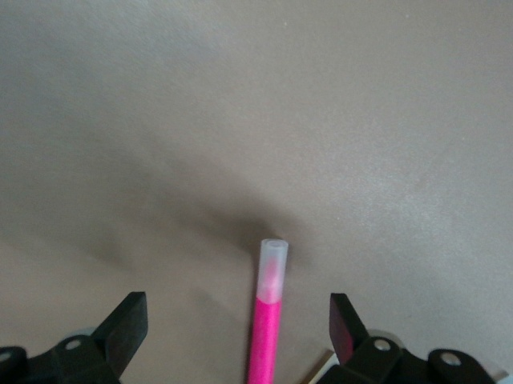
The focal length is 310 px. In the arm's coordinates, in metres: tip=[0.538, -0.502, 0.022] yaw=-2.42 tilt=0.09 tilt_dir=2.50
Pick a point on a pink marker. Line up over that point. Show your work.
Pink marker: pixel (266, 328)
Spot straight below the gripper: (241, 289)
Gap right in the image ≈ 0.016 m
Gap up in the image ≈ -0.023 m
Image right, in the arm's axes = (cos(yaw), sin(yaw)) = (cos(-2.42), sin(-2.42)) = (-0.751, -0.661)
Image up, in the arm's axes = (-sin(yaw), cos(yaw)) = (0.661, -0.751)
Move = gap right × image right + gap up × image up = 0.016 × (-0.751, -0.661) + (-0.023) × (0.661, -0.751) = (-0.027, 0.007) m
New position = tip + move = (0.538, -0.502) + (-0.027, 0.007) = (0.511, -0.495) m
Distance to move = √((-0.027)² + 0.007²) = 0.028 m
Lined up before moving (within 0.02 m)? 0.028 ≥ 0.02, so no
